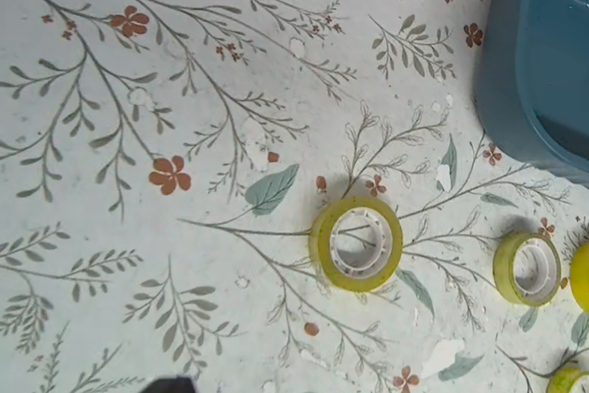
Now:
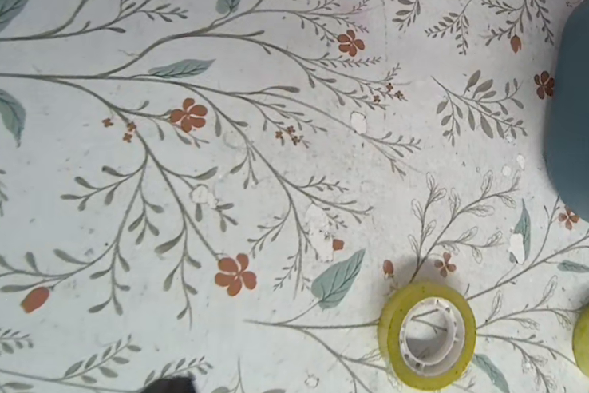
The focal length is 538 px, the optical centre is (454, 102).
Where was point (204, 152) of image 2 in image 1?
[144, 58]
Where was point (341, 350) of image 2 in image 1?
[273, 255]
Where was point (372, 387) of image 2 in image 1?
[301, 292]
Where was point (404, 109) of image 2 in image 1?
[341, 41]
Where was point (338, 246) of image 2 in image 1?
[273, 158]
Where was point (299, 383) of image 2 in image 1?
[230, 282]
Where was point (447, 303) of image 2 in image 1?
[376, 216]
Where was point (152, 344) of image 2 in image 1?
[81, 233]
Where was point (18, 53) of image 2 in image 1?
out of view
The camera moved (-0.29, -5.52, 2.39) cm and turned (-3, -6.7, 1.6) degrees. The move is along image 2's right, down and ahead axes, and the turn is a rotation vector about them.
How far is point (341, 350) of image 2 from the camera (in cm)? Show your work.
Match in image 1: (273, 255)
Lens distortion: small, but non-square pixels can throw off triangulation
Depth ≈ 27.3 cm
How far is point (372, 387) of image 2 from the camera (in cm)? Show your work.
Match in image 1: (301, 292)
Lens distortion: small, but non-square pixels can throw off triangulation
Depth ≈ 27.4 cm
